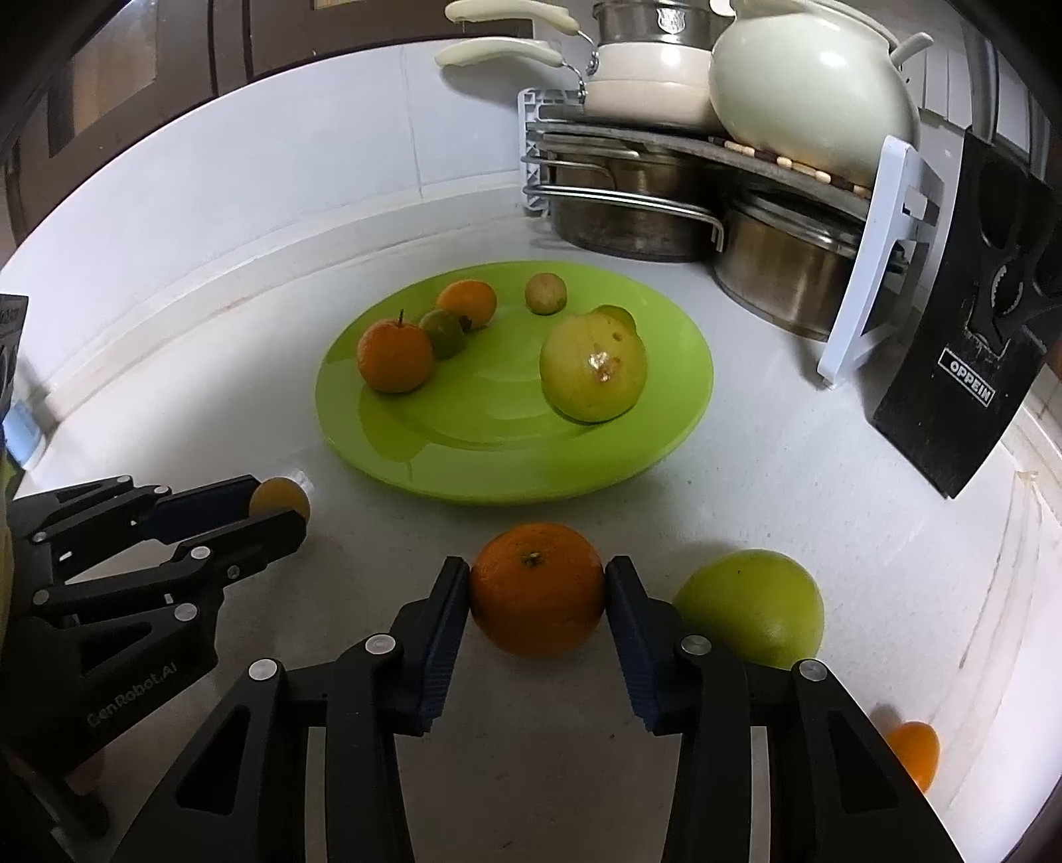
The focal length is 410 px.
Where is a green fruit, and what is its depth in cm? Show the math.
Location: (591, 360)
Edge pixels: (585, 315), (601, 421)
Span in pixels = √((601 − 585)² + (421 − 315)²) = 107 px
Physical span ≈ 4.6 cm
Distance = focal length × physical span ÷ span in pixels = 410 × 4.6 ÷ 107 = 17.6 cm
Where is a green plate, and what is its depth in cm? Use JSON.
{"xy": [477, 435], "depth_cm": 18.9}
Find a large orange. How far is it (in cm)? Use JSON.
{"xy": [470, 298], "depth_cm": 23.0}
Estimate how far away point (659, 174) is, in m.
0.272
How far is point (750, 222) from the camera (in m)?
0.236
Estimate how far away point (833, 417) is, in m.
0.201
